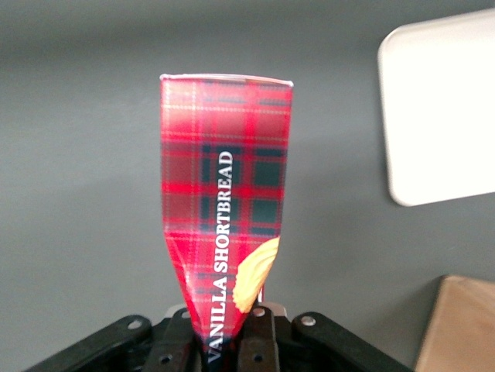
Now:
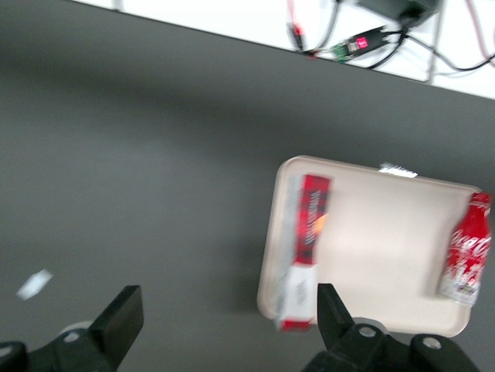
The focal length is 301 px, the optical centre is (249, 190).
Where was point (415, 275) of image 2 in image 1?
out of view
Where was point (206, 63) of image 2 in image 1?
out of view
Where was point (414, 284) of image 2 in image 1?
out of view
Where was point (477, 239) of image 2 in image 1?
out of view
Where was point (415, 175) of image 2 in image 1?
out of view
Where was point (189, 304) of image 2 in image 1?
[318, 220]
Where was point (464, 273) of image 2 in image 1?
out of view
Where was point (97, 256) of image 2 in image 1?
hidden
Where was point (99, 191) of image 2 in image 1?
hidden
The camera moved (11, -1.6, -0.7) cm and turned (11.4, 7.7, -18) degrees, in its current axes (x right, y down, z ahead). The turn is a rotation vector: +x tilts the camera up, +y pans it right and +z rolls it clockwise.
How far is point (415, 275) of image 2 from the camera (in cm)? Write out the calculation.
Same point in image 1: out of view, so can't triangulate
Estimated depth ~ 52.2 cm
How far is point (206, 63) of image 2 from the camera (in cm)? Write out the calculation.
Same point in image 1: out of view, so can't triangulate
Estimated depth ~ 47.7 cm
